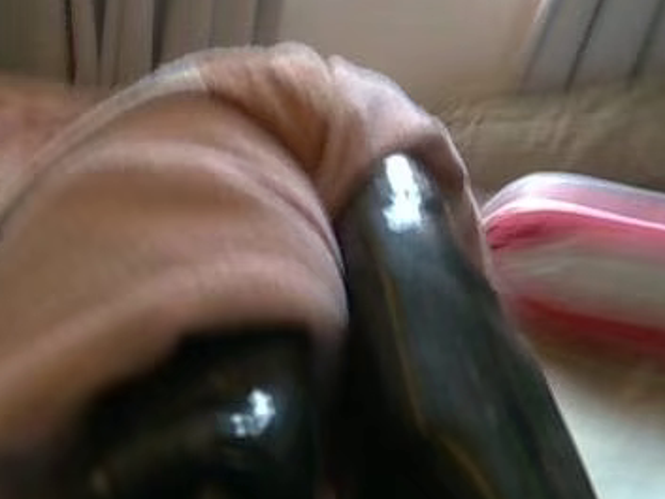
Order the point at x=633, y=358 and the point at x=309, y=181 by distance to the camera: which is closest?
the point at x=309, y=181
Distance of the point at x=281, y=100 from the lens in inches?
about 3.4 in
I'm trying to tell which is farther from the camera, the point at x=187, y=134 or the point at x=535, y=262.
the point at x=535, y=262
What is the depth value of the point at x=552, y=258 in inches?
about 38.5 in
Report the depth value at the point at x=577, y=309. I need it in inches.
about 38.2 in
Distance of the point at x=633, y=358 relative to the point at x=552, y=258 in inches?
about 6.6 in
